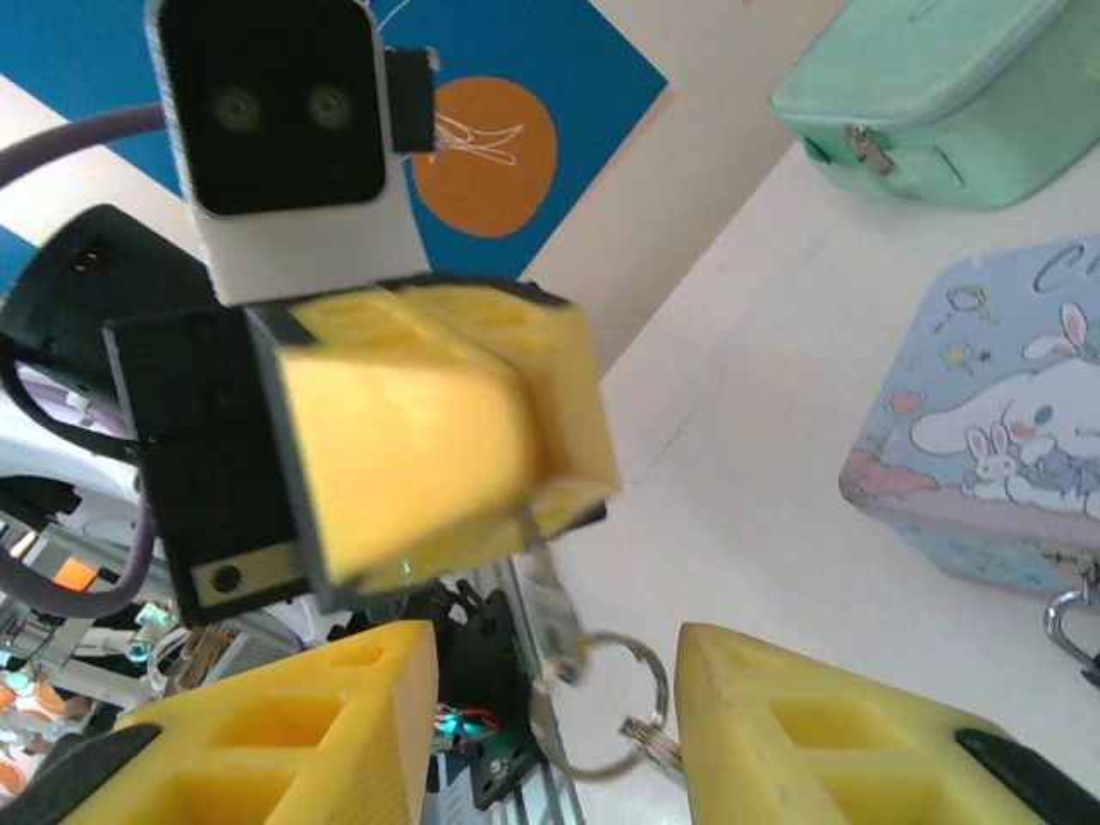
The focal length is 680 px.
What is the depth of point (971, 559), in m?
0.270
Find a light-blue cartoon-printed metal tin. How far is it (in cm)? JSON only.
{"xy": [975, 454], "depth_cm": 24.8}
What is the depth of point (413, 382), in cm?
8.4
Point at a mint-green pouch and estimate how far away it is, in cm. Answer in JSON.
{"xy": [949, 102], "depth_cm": 37.0}
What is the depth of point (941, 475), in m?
0.254
